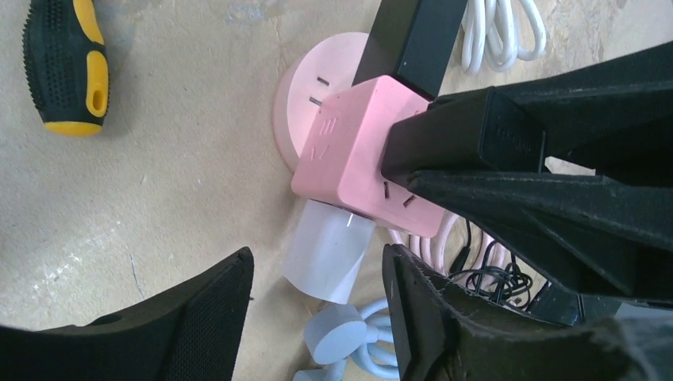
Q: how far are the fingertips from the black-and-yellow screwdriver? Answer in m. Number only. 0.138
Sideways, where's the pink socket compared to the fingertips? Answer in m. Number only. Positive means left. -0.006
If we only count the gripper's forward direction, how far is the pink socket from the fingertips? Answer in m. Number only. 0.018
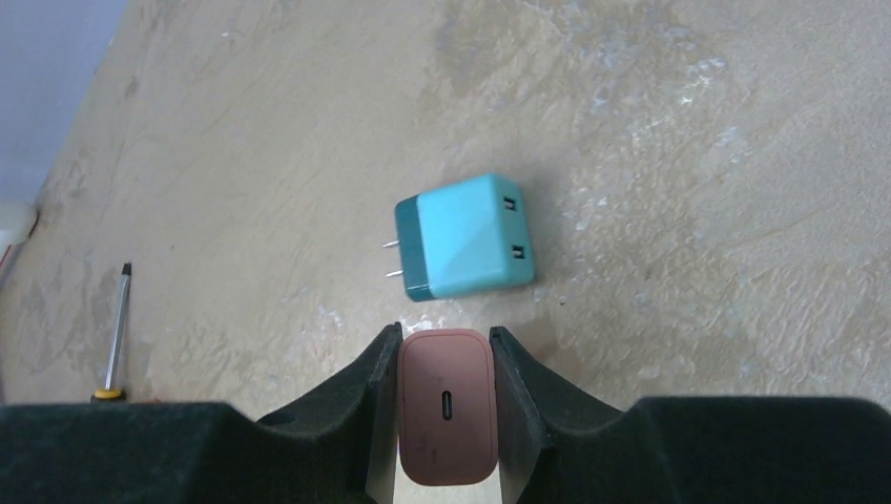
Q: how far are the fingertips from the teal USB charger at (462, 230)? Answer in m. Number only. 0.038
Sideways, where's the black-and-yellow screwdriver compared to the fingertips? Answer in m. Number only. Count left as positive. +0.261
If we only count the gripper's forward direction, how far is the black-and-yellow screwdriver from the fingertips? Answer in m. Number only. 0.082
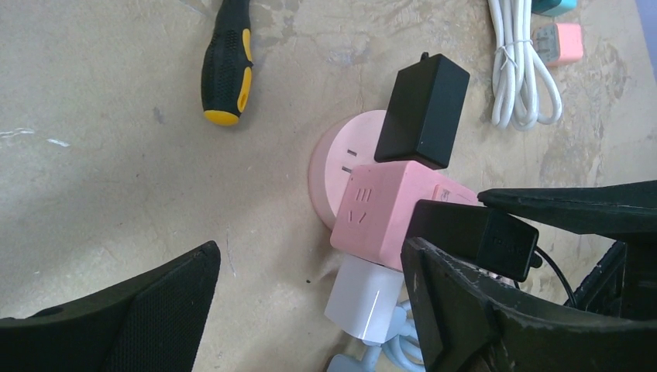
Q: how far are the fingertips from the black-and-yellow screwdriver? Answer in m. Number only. 0.121
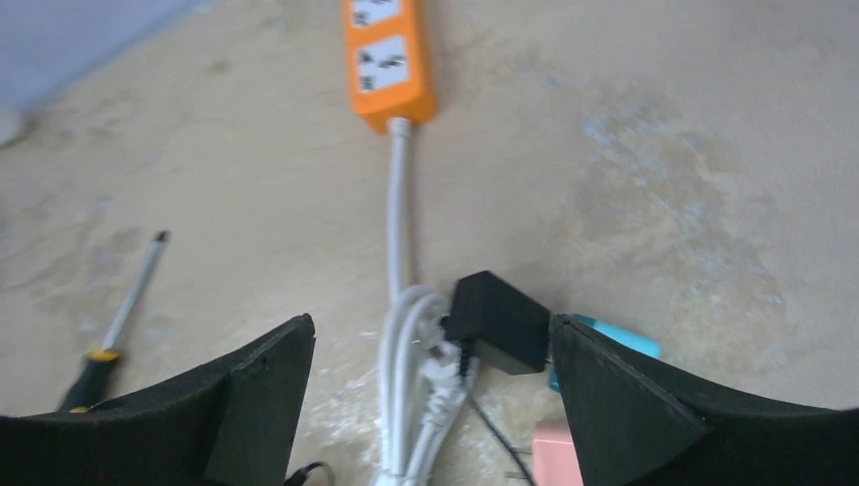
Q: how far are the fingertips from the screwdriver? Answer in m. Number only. 0.316
